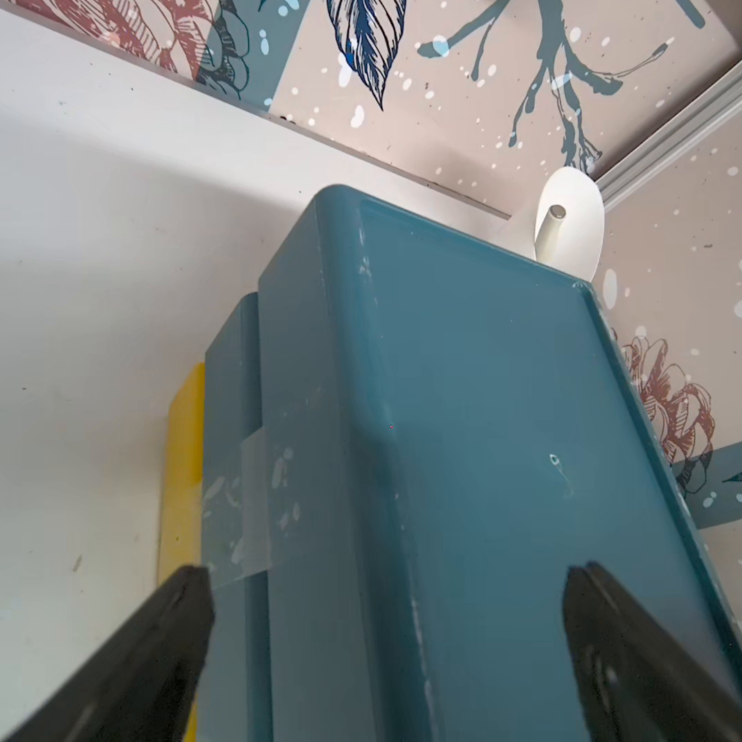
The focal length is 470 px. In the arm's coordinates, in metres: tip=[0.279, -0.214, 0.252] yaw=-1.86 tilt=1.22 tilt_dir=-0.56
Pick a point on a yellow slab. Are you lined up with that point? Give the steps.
Yellow slab: pixel (183, 473)
Where the gripper would land if it went straight down: (125, 656)
Gap right in the image ≈ -0.007 m, after correcting for the viewing angle (in raw pixels, the point is right of the landing spot)
Gap up in the image ≈ 0.076 m
Image right, in the arm's axes = (cos(yaw), sin(yaw)) = (cos(-1.86), sin(-1.86)) = (-0.285, -0.958)
Image up, in the arm's axes = (-sin(yaw), cos(yaw)) = (0.958, -0.285)
Move = gap right × image right + gap up × image up = -0.007 × (-0.285, -0.958) + 0.076 × (0.958, -0.285) = (0.075, -0.015) m
New position = tip + move = (0.279, -0.214) + (0.075, -0.015) = (0.354, -0.229) m
Distance to move = √(0.075² + (-0.015)²) = 0.076 m
Lined up (within 0.02 m)? 0.076 ≥ 0.02, so no
